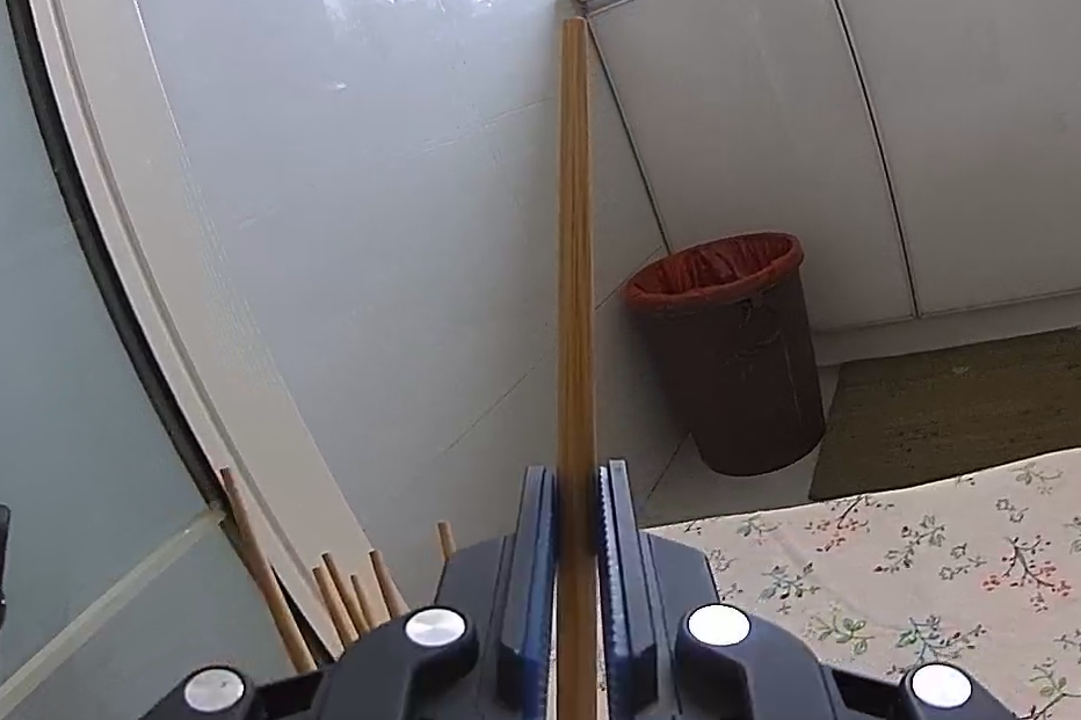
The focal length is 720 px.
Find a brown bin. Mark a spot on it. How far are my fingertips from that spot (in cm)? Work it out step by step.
Where the fingertips would meet: at (583, 511), depth ≈ 12.9 cm
Brown bin: at (737, 347), depth ≈ 93.4 cm
Ahead = object depth - fingertip depth = 93.4 - 12.9 = 80.5 cm
Right of the fingertips ≈ 21.0 cm
Down from the fingertips ≈ 0.8 cm
Distance = √(ahead² + right² + down²) = √(80.5² + 21.0² + 0.8²) = 83.2 cm
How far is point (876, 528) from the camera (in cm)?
42.7
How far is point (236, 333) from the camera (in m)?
0.414
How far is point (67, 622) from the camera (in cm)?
29.1
